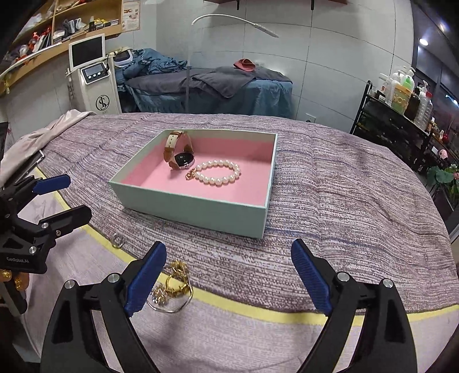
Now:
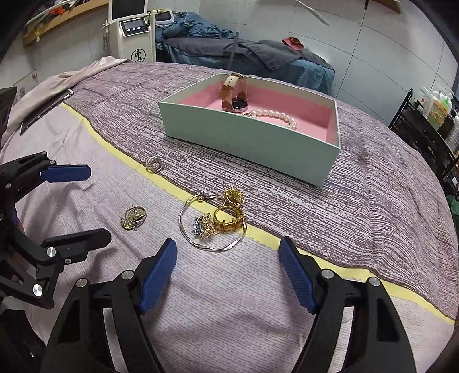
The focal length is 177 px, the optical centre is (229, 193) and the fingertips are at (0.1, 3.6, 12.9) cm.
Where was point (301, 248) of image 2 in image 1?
[242, 302]
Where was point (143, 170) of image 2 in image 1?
[110, 246]
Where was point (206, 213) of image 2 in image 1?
[159, 283]
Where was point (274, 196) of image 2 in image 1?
[215, 258]
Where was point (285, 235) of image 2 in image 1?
[226, 293]
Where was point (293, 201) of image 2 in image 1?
[233, 259]
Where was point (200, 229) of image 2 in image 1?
[155, 298]
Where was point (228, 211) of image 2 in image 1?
[177, 277]
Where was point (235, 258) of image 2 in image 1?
[186, 316]
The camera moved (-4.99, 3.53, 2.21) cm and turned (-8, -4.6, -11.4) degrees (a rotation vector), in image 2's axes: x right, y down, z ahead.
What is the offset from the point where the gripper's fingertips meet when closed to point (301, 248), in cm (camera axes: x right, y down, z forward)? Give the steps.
Match in image 1: (242, 302)
Lens distortion: too large to triangulate
Depth ≈ 12.2 cm
Right of the camera ≈ 5.5 cm
Down from the camera ≈ 4.2 cm
From the fingertips = (right, down, depth) − fingertips = (5.5, 4.2, 12.2) − (0.1, 3.6, 12.9) = (5.4, 0.6, -0.7) cm
Between the fingers? no
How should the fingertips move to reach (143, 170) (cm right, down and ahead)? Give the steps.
Match in image 1: (110, 246)
Lens distortion: too large to triangulate
Depth ≈ 17.2 cm
Right of the camera ≈ -9.2 cm
Down from the camera ≈ -2.4 cm
From the fingertips = (right, down, depth) − fingertips = (-9.2, -2.4, 17.2) − (0.1, 3.6, 12.9) = (-9.3, -6.0, 4.3) cm
Between the fingers? no
